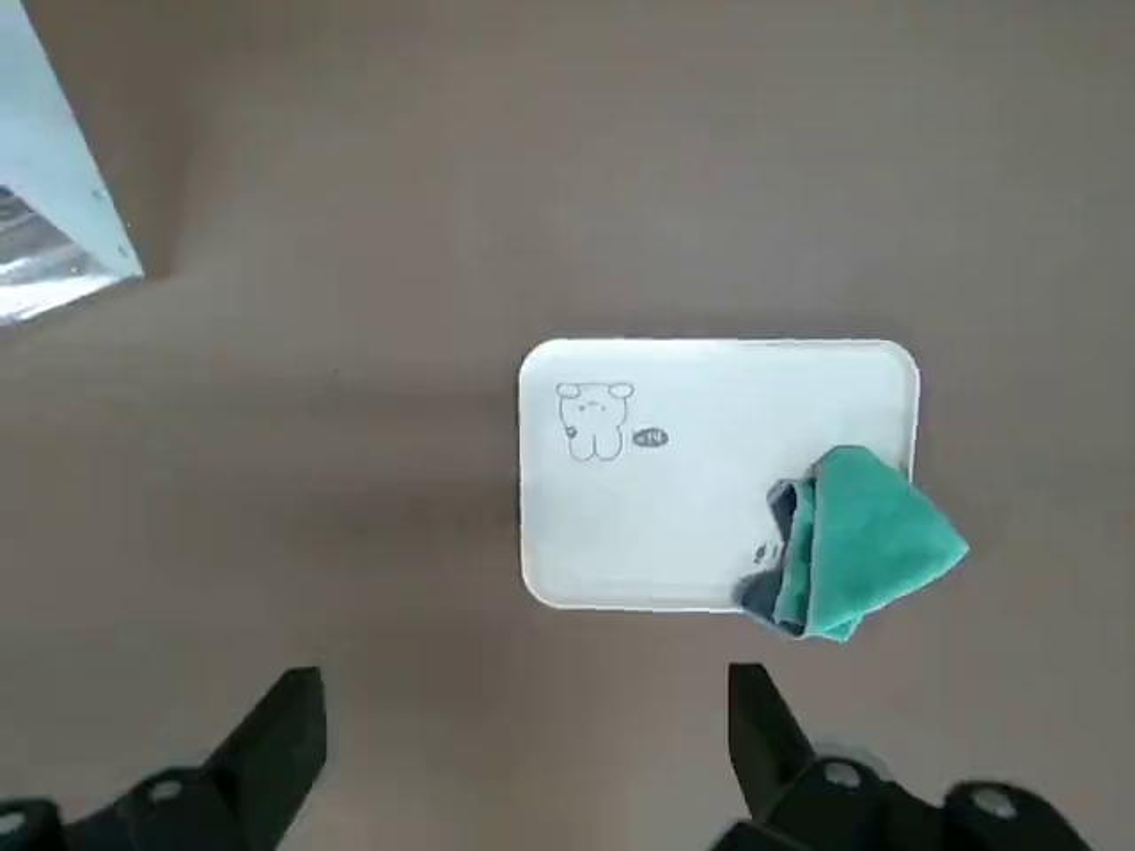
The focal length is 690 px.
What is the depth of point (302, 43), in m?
0.51
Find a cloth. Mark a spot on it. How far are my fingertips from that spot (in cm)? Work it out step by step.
Where the fingertips would meet: pixel (532, 669), depth ≈ 15.6 cm
Cloth: pixel (869, 541), depth ≈ 50.9 cm
Ahead = object depth − fingertip depth = 50.9 − 15.6 = 35.3 cm
Right of the fingertips ≈ 23.2 cm
Down from the fingertips ≈ 3.0 cm
Distance = √(ahead² + right² + down²) = √(35.3² + 23.2² + 3.0²) = 42.3 cm
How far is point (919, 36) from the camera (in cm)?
49.2
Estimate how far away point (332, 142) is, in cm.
52.4
